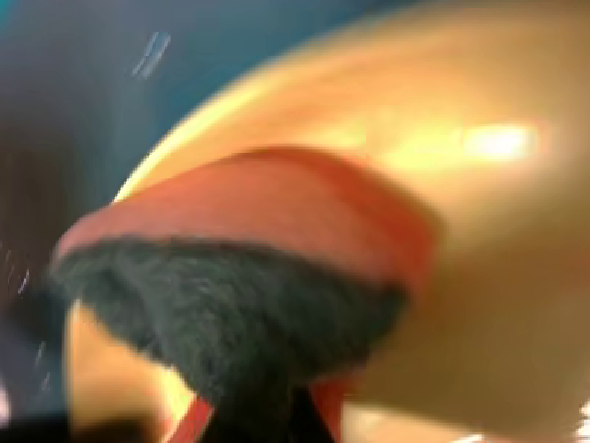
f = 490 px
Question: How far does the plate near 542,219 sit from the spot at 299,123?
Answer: approx. 4.1 centimetres

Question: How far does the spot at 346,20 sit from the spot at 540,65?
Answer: approx. 2.9 centimetres

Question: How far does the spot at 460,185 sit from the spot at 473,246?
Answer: approx. 1.0 centimetres

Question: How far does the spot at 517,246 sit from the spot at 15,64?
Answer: approx. 12.1 centimetres

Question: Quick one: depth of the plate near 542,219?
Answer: approx. 7.6 centimetres

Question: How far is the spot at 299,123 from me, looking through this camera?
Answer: approx. 8.7 centimetres

